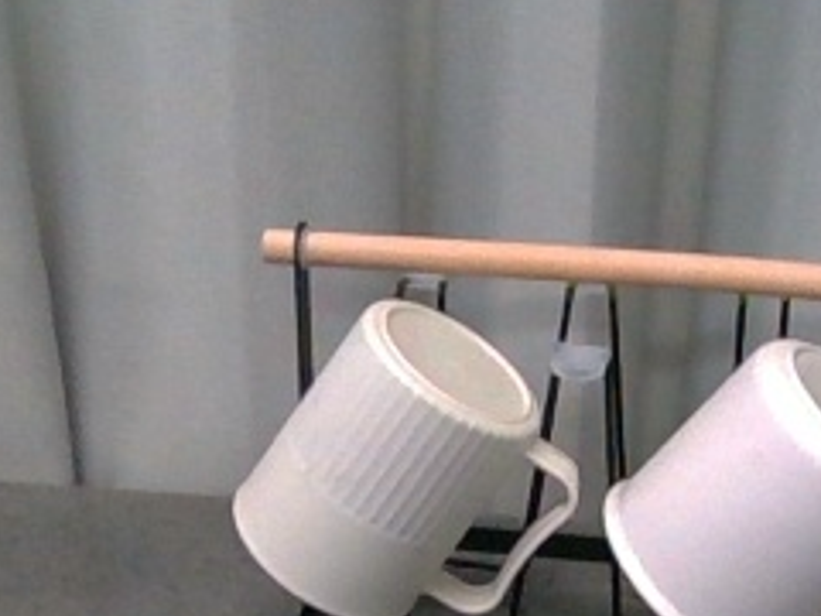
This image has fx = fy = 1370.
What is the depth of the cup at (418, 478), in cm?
51.2
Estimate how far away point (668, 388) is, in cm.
57.4
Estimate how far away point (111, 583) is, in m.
0.639
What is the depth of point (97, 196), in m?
0.638
